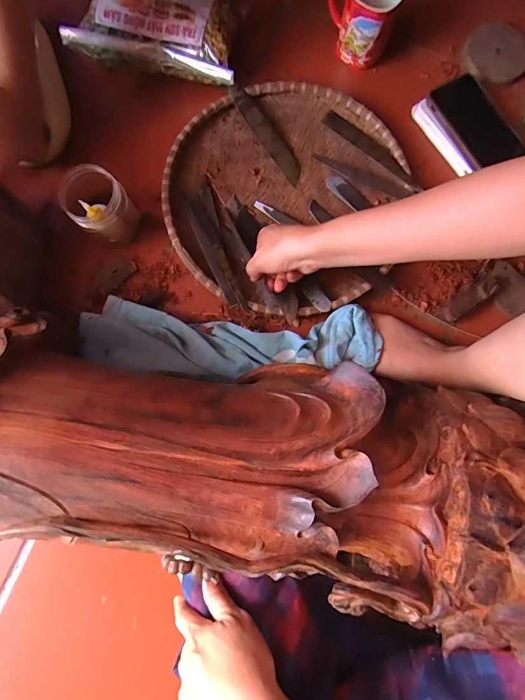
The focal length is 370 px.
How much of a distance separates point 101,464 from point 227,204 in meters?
0.404

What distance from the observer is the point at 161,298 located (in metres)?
0.509

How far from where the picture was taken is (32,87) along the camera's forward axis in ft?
1.549

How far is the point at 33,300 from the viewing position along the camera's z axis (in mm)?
475

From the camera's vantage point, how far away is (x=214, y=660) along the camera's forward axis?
0.942 ft

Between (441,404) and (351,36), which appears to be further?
(351,36)

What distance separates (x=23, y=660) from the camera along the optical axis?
0.444 m

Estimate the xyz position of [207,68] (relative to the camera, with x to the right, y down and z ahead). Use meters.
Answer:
(-0.076, -0.387, 0.513)

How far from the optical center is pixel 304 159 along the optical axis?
551mm

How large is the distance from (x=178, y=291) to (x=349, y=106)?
0.370 meters

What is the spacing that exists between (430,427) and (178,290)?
0.361m

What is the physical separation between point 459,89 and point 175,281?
0.498 m

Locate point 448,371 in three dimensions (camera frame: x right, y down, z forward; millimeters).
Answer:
(207, 24, 414)

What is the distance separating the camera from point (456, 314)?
49.1 centimetres

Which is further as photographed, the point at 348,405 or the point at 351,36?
the point at 351,36

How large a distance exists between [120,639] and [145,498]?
1.166 feet

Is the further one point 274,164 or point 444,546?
point 274,164

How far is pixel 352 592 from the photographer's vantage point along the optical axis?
276mm

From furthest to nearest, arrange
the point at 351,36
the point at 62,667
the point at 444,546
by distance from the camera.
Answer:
the point at 351,36 > the point at 62,667 > the point at 444,546

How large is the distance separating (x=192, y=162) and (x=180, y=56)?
14.3 cm

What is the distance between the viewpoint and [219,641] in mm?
294

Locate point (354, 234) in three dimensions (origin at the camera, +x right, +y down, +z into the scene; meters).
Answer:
(0.086, -0.107, 0.347)

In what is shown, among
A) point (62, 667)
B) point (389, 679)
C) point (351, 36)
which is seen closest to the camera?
point (389, 679)
